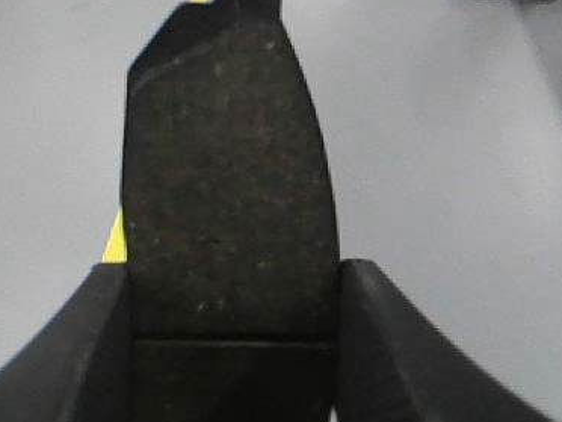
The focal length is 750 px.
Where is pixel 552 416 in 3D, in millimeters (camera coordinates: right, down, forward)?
(433, 326, 1282)

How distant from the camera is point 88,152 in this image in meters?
1.840

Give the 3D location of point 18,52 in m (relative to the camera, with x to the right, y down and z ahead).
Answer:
(-0.818, -0.493, 2.252)

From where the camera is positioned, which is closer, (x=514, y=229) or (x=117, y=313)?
(x=117, y=313)

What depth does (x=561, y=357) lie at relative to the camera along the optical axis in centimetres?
136.6

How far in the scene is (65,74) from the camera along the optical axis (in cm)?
213.2

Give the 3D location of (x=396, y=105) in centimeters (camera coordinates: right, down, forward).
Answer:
(30.2, -27.7, 195.4)

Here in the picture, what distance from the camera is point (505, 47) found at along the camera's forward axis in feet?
7.043

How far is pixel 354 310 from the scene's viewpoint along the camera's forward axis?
12.2cm

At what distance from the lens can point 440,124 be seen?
74.19 inches

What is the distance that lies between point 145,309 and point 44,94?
2.069 m

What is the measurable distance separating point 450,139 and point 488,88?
25.8cm

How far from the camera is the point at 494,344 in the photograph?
1389 mm

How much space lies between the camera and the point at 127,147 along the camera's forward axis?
0.131 metres

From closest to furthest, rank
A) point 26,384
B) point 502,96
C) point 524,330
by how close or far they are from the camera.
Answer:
point 26,384 < point 524,330 < point 502,96

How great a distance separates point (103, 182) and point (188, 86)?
1668 mm

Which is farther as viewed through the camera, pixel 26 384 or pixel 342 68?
pixel 342 68

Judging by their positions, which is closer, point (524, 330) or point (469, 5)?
point (524, 330)

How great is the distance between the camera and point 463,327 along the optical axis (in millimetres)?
1418

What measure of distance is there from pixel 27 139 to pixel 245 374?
6.216 feet

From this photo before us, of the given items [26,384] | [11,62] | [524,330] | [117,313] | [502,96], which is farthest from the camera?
[11,62]

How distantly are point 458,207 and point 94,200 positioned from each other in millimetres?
812

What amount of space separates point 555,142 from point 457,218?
0.371 metres
